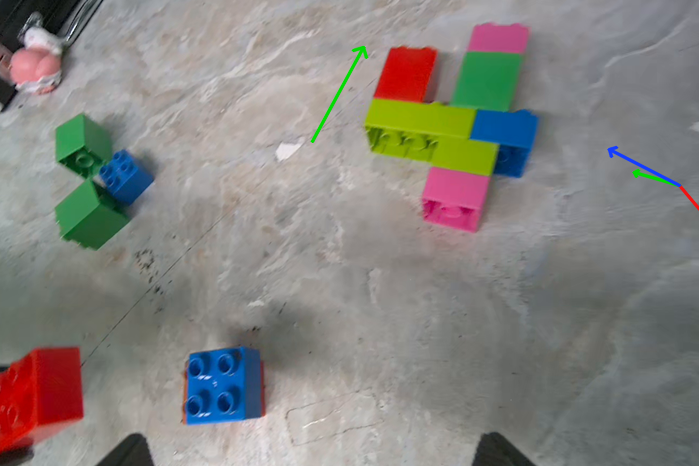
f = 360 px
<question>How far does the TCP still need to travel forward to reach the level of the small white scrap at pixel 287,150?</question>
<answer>Along where the gripper points, the separation between its tips and the small white scrap at pixel 287,150 is 226 mm.</answer>
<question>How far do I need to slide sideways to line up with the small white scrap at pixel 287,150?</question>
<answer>The left/right displacement of the small white scrap at pixel 287,150 relative to the tool tip is 15 mm left.</answer>
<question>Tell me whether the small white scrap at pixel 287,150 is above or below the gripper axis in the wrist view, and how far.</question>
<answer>The TCP, moving up or down in the tool frame to center on the small white scrap at pixel 287,150, needs to go 23 mm up.</answer>
